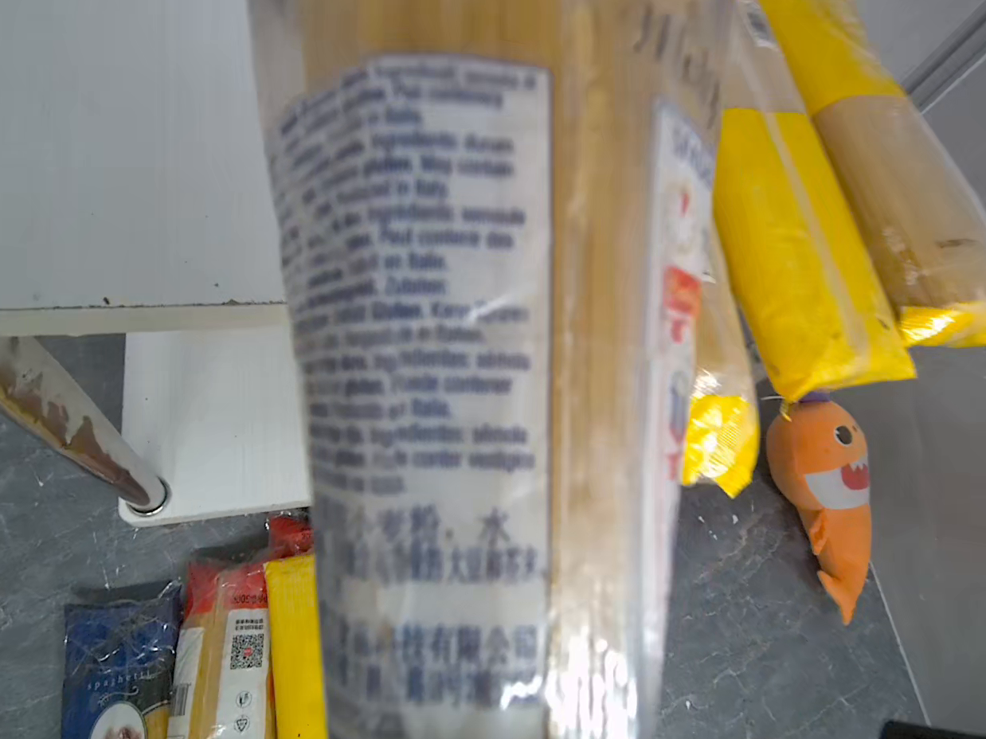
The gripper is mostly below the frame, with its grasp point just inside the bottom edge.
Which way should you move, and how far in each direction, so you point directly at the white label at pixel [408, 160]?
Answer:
0.3 inches to the left; 3.4 inches up.
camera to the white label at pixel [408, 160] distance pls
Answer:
Approx. 2.0 inches.
